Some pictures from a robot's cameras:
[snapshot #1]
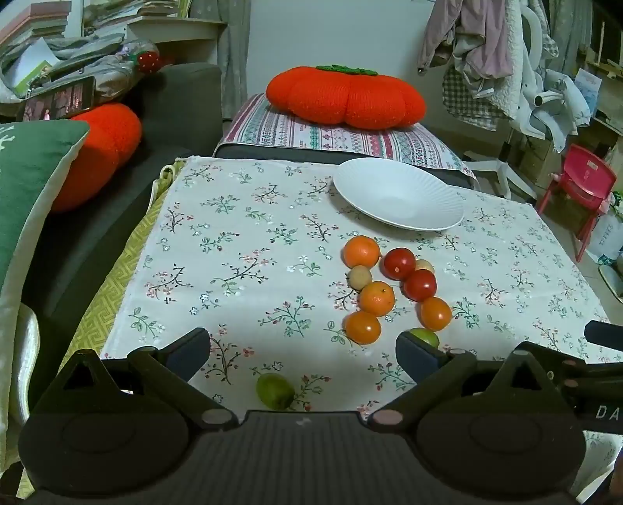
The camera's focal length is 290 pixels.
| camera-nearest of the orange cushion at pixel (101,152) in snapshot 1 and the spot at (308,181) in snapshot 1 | The orange cushion at pixel (101,152) in snapshot 1 |
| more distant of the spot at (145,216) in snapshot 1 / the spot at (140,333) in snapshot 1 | The spot at (145,216) in snapshot 1 |
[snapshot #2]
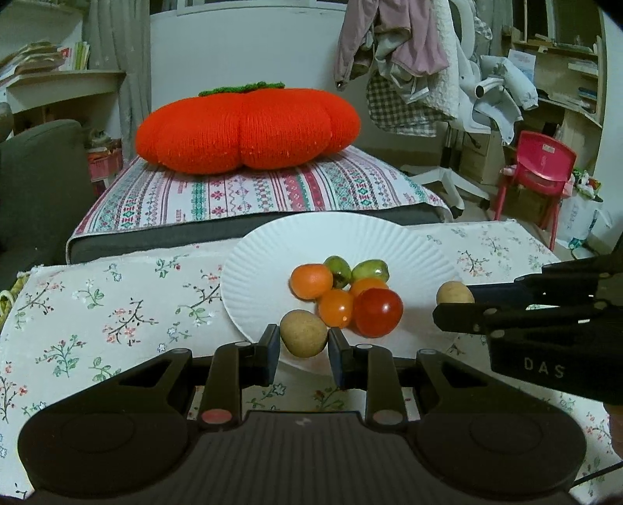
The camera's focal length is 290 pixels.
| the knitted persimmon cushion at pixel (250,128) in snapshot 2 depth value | 32.1 centimetres |
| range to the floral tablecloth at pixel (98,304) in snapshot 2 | 23.5 centimetres |
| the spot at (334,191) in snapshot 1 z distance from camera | 46.9 centimetres |
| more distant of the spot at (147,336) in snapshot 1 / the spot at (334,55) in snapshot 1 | The spot at (334,55) in snapshot 1 |
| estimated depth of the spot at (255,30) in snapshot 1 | 144.1 centimetres |
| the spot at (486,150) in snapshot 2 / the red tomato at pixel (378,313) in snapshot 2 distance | 196.0 centimetres |
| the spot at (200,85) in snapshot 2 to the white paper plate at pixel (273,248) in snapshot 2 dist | 166.9 centimetres |
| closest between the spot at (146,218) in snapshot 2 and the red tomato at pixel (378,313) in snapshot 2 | The red tomato at pixel (378,313) in snapshot 2 |
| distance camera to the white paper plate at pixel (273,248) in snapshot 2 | 28.7 centimetres |
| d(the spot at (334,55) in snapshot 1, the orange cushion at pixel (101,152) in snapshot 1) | 180.9 centimetres |
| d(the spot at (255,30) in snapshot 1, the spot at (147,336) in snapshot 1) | 204.1 centimetres |
